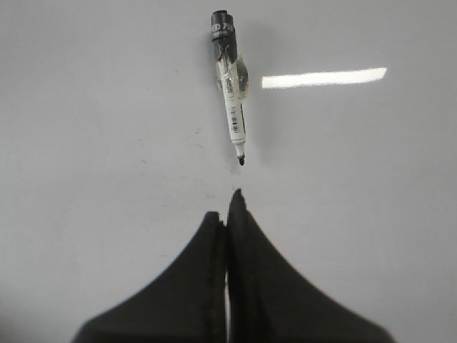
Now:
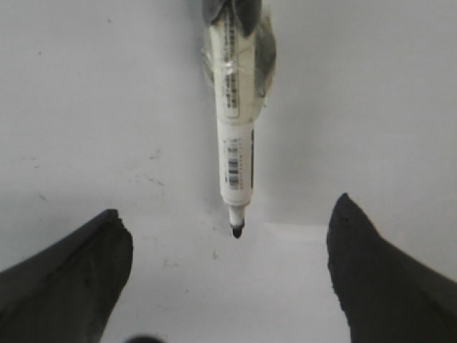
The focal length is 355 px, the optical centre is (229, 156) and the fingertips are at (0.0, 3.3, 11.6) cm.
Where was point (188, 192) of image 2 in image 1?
[215, 150]
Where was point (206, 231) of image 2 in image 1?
[227, 171]
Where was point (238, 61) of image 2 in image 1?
[230, 72]
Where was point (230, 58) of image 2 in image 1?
[227, 72]
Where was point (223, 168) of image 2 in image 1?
[230, 123]
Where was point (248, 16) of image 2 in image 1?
[232, 54]
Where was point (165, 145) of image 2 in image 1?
[203, 125]
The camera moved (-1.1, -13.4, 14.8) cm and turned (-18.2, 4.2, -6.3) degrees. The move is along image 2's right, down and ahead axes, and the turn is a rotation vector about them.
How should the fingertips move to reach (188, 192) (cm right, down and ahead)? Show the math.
Match in image 1: (215, 150)
Lens distortion: small
Corrected for the turn = (215, 150) rotated by (18.2, -4.2, 6.3) degrees = (194, 29)
Disparity in y = 29 − 192 = -163 px
Pixels from centre = 29 − 156 = -127 px
Depth = (focal length × move down − pixels from centre × move ahead) / disparity = (355 × (-13.4) − (-127) × 14.8) / (-163) = (-4757 − (-1879.6)) / (-163) = -2877.4 / (-163) = 17.7 cm
Right of the camera = (x − centre x) × depth / focal length = (188 − 229) × 17.7 / 355 = -2.0 cm
Down from the camera = (y − centre y) × depth / focal length = (192 − 156) × 17.7 / 355 = 1.8 cm
From the fingertips = (right, down, depth) − fingertips = (-2.0, 1.8, 17.7) − (0.0, 3.3, 11.6) = (-2.0, -1.5, 6.1) cm
Between the fingers? no
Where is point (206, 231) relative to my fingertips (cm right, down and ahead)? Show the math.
Match in image 1: (227, 171)
Lens distortion: small
Corrected for the turn = (227, 171) rotated by (18.2, -4.2, 6.3) degrees = (205, 54)
Disparity in y = 54 − 231 = -177 px
Pixels from centre = 54 − 156 = -102 px
Depth = (focal length × move down − pixels from centre × move ahead) / disparity = (355 × (-13.4) − (-102) × 14.8) / (-177) = (-4757 − (-1509.6)) / (-177) = -3247.4 / (-177) = 18.3 cm
Right of the camera = (x − centre x) × depth / focal length = (206 − 229) × 18.3 / 355 = -1.2 cm
Down from the camera = (y − centre y) × depth / focal length = (231 − 156) × 18.3 / 355 = 3.9 cm
From the fingertips = (right, down, depth) − fingertips = (-1.2, 3.9, 18.3) − (0.0, 3.3, 11.6) = (-1.2, 0.6, 6.7) cm
Between the fingers? no
